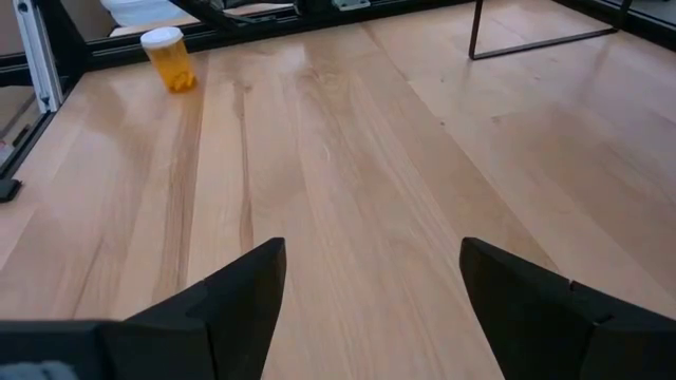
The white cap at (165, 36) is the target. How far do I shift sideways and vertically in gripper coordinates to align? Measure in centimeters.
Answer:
You'd move 21.1 cm left and 8.6 cm up.
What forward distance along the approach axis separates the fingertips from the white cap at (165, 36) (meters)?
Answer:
Roughly 0.329 m.
